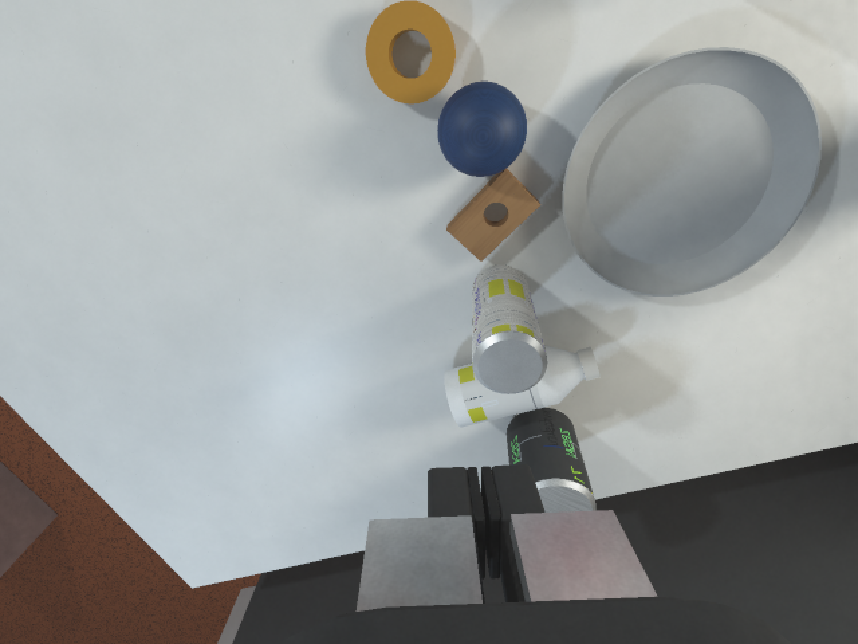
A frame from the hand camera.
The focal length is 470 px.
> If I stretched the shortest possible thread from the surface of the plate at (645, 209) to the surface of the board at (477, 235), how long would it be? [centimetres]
2
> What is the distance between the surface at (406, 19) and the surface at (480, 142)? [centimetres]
11
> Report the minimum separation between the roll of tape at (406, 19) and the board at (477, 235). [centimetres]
8
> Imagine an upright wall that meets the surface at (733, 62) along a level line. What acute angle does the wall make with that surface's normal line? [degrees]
43
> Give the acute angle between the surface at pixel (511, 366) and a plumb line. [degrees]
90
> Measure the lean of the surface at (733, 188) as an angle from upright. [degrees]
90
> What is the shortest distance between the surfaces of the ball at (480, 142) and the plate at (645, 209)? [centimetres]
4
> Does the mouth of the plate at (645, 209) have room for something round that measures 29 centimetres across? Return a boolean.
False
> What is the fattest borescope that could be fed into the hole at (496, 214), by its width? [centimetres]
2
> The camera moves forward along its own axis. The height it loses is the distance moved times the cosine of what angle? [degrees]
28
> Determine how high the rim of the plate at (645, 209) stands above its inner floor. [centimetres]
2
